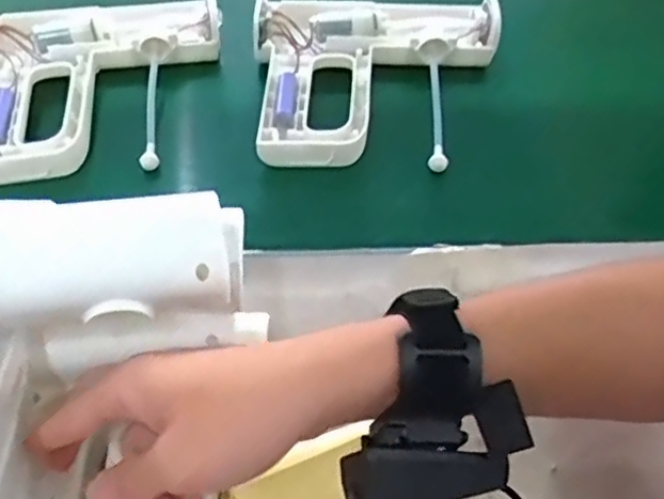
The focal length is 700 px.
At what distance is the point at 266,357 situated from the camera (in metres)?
0.295

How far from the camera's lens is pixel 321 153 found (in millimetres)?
551

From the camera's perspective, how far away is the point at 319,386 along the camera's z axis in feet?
0.940

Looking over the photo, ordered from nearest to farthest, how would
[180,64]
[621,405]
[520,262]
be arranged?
1. [621,405]
2. [520,262]
3. [180,64]

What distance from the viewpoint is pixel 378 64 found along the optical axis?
2.049 feet

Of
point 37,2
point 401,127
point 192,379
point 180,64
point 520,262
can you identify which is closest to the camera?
point 192,379

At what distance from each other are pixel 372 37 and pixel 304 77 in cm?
7.5

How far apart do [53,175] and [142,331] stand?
0.798 feet

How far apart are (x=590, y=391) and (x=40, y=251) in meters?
0.262

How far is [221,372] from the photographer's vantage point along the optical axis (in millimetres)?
288

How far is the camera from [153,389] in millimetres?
285

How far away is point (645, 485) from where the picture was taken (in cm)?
41.0

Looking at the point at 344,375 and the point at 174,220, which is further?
the point at 174,220

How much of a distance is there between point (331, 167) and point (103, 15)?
24.9 centimetres

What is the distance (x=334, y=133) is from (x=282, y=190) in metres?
0.063

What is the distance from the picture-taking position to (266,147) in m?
0.544

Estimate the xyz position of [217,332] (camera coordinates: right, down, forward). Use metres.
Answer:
(-0.060, 0.044, 0.364)

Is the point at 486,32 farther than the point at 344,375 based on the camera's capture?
Yes

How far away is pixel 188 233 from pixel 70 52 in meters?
0.348

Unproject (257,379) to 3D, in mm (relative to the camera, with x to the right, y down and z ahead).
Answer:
(-31, 54, 288)

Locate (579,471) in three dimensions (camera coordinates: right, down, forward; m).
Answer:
(0.142, 0.128, 0.409)

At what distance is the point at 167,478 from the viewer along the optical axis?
0.890 ft

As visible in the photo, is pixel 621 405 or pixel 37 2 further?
pixel 37 2
